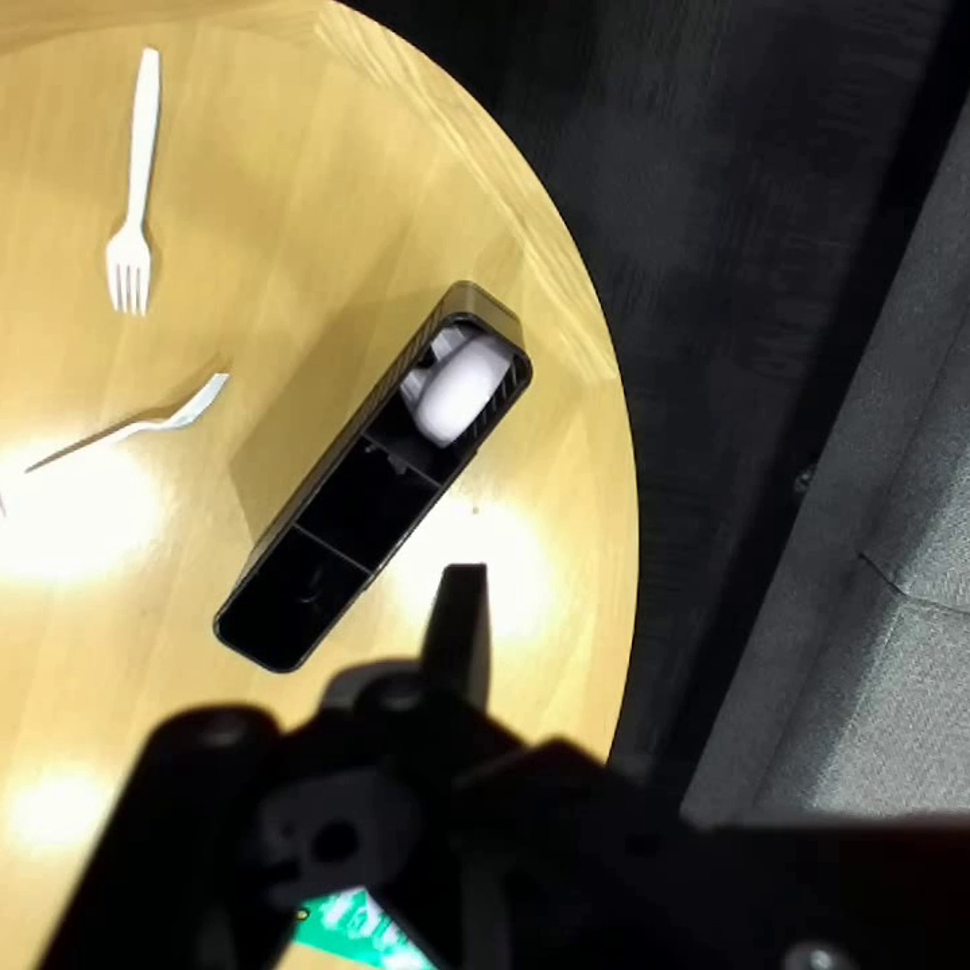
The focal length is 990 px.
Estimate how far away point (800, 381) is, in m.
1.341
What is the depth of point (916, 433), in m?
1.009
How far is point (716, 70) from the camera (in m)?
1.179
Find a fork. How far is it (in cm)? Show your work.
Pixel: (124, 253)
Opposite edges: (125, 311), (137, 74)
Size in pixels = √((137 - 125)² + (311 - 74)²) = 237 px
True size ≈ 14.3 cm
Depth = focal length × true size / size in pixels = 990 × 14.3 / 237 = 59.7 cm
